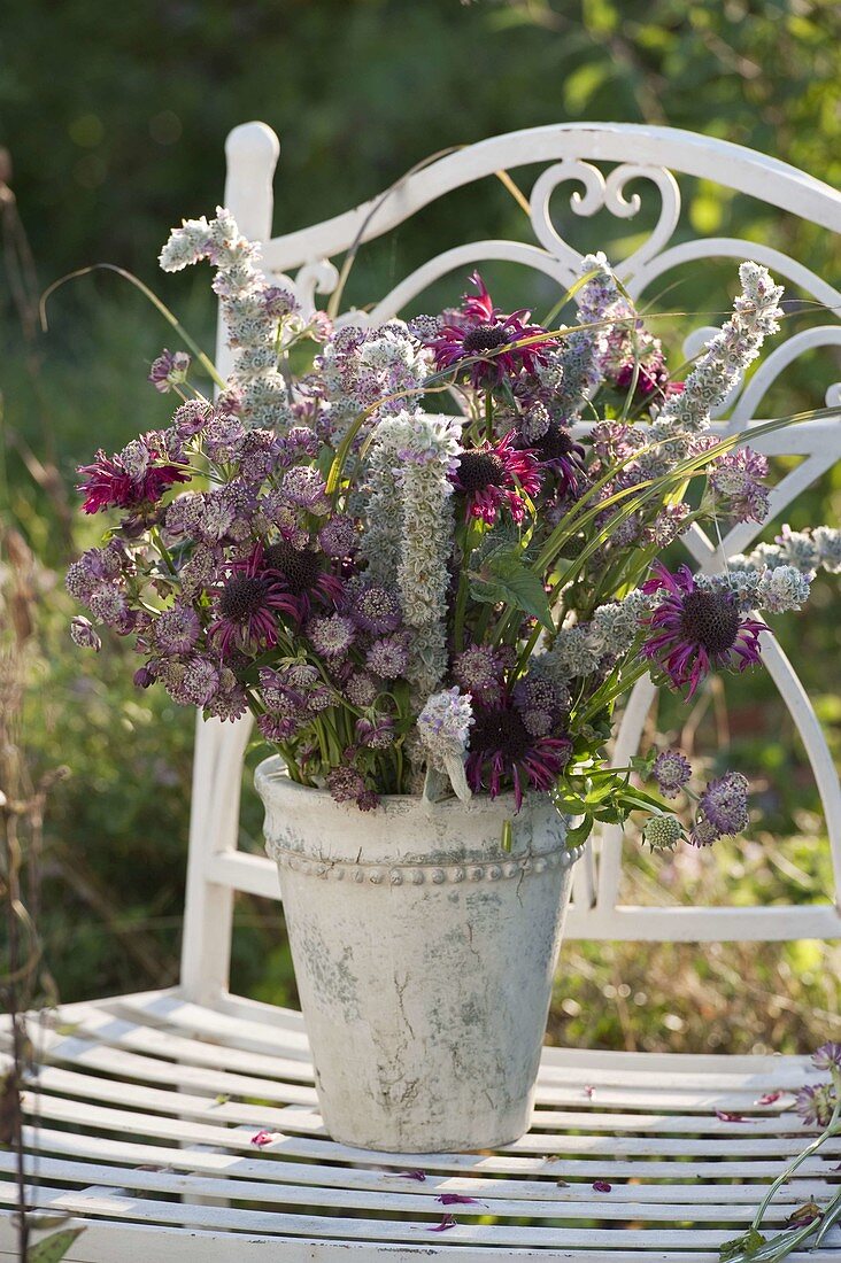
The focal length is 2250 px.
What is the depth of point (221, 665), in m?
1.311
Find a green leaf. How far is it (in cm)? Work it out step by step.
Position in the image: (511, 584)
Endpoints: (481, 564), (554, 627)
Span in the image = √((554 − 481)² + (627 − 564)²) = 96 px
Real span ≈ 5.4 cm
Depth = focal length × real span ÷ span in the image = 2250 × 5.4 ÷ 96 = 126.6 cm
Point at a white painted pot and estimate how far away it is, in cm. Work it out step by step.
Position in the image: (418, 959)
Endpoints: (392, 799), (453, 1148)
Span in the image = √((453 − 392)² + (1148 − 799)²) = 354 px
Real span ≈ 22.0 cm
Depth = focal length × real span ÷ span in the image = 2250 × 22.0 ÷ 354 = 139.8 cm
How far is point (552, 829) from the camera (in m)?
1.398
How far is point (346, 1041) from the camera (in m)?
1.415
